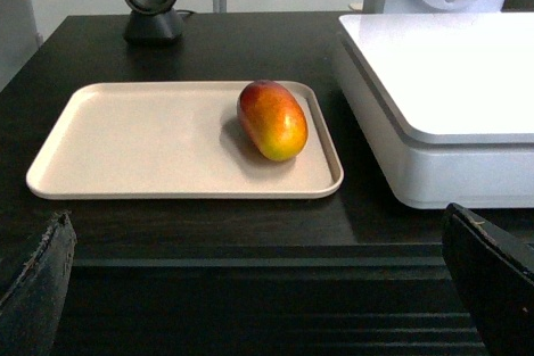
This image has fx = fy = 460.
1. From the tips of the fingers, how far forward along the approach axis is the mango?
approximately 30.7cm
2. In which direction and by how much should the end effector translate sideways to align with the mango?
right: 4.6cm
